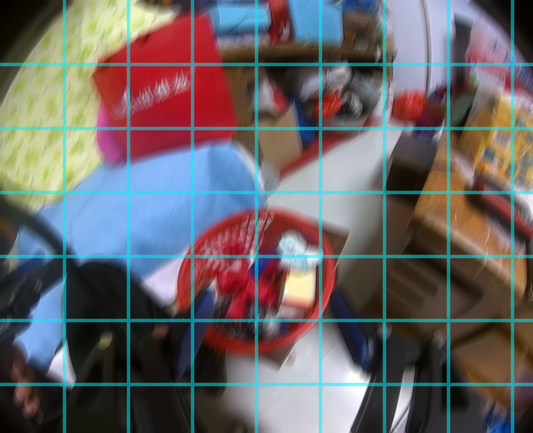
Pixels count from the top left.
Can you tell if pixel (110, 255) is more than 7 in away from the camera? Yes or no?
Yes.
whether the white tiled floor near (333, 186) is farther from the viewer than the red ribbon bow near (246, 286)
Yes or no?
Yes.
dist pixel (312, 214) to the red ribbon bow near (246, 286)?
23 in.
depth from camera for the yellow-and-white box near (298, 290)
11 in.
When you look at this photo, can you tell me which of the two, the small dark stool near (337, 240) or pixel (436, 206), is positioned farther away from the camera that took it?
The small dark stool near (337, 240).
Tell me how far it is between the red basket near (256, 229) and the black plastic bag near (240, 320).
7 in.
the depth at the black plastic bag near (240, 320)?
11 in.
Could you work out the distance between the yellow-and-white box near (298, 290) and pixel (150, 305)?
9 in.
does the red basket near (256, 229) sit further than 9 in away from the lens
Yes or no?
Yes.
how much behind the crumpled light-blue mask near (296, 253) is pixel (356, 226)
17 in.
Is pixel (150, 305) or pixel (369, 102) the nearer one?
Pixel (150, 305).
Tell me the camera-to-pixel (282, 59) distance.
33 in.
